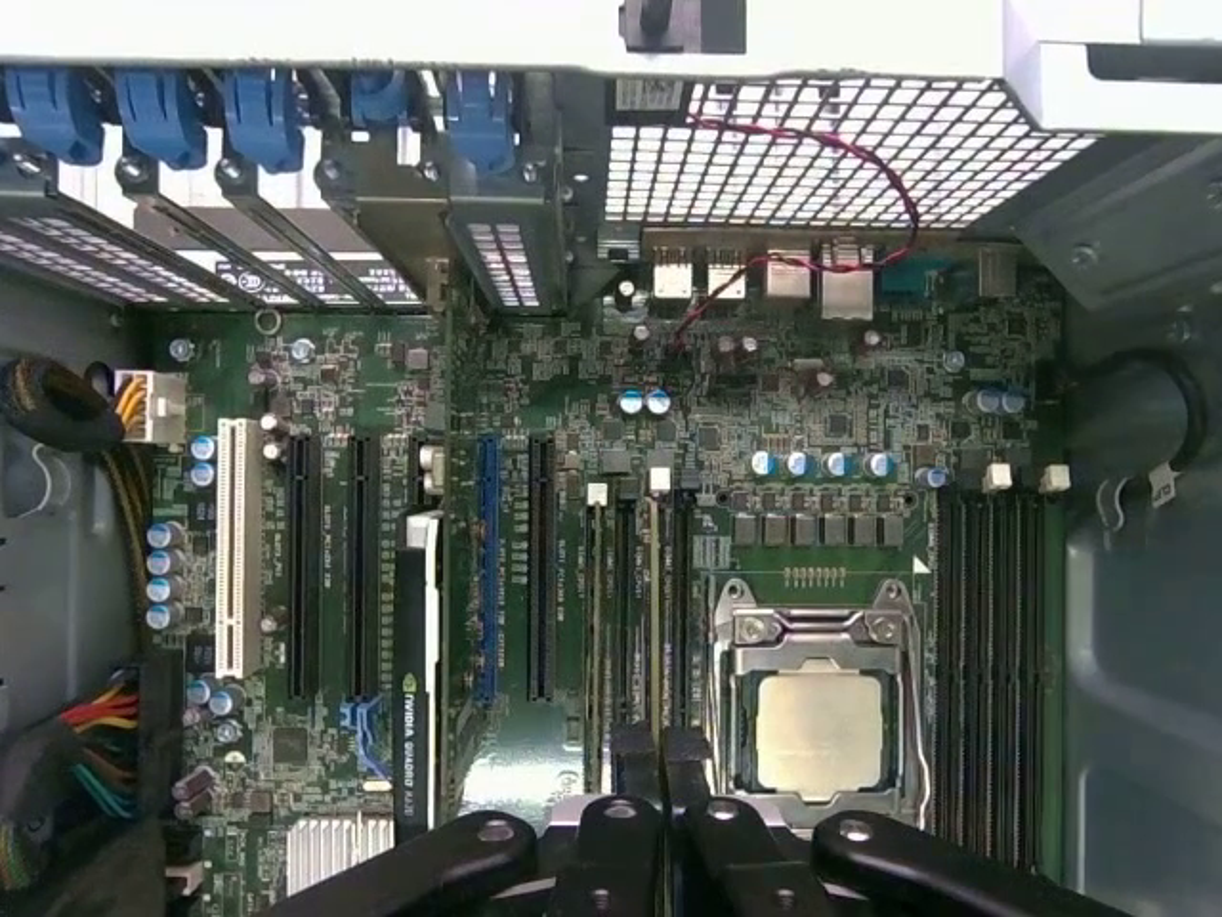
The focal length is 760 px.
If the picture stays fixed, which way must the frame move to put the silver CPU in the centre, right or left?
Right.
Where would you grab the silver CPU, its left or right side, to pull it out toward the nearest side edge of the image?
Right.
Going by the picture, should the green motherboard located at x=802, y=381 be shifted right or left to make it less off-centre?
Left.
